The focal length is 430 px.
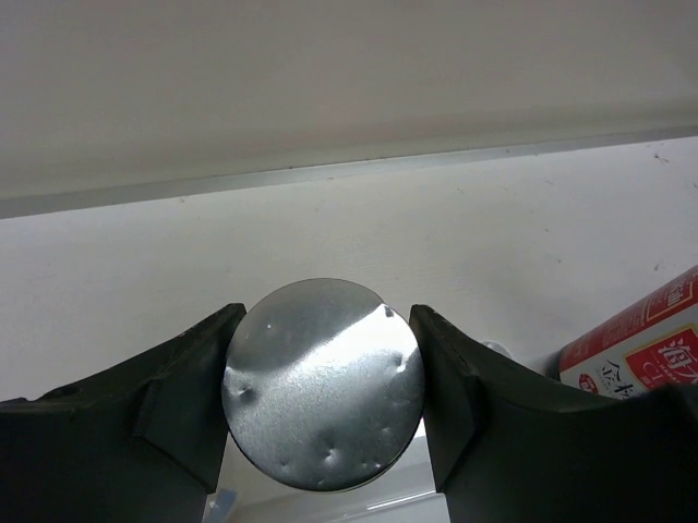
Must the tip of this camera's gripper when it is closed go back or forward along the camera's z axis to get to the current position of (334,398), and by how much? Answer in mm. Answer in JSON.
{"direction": "back", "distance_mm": 34}

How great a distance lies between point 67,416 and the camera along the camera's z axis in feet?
0.190

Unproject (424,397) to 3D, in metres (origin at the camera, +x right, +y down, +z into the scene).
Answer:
(0.024, 0.037, 0.120)

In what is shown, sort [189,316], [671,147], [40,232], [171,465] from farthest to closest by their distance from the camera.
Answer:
[671,147]
[40,232]
[189,316]
[171,465]

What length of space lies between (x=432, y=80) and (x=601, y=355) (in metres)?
0.246

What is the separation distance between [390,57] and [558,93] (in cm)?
18.0

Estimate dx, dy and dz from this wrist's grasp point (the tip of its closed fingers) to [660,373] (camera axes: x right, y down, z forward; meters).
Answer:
(0.164, 0.036, 0.060)

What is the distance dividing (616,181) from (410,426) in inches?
16.09

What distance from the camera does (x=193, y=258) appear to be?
0.342m

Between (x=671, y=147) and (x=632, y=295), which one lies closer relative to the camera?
(x=632, y=295)

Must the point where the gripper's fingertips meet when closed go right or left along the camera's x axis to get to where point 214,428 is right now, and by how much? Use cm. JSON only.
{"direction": "left", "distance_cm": 3.1}

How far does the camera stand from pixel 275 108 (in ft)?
1.147

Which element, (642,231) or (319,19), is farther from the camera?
(642,231)

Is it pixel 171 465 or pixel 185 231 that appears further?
pixel 185 231

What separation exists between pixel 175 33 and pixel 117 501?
0.948 ft

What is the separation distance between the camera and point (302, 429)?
0.111m

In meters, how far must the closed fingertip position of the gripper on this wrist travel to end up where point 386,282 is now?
0.197

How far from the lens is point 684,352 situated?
0.636ft

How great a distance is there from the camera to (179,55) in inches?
11.43

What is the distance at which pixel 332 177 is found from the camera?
0.394 metres

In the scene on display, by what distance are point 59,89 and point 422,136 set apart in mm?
304

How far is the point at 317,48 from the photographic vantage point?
0.307 meters

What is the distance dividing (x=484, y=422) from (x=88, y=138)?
14.72 inches

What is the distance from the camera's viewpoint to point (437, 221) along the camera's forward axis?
1.225ft

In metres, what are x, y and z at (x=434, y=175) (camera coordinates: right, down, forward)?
(0.088, -0.086, 0.399)

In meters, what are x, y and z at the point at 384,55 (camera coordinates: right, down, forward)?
(0.033, -0.162, 0.322)

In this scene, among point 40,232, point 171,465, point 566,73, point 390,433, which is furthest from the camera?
point 566,73
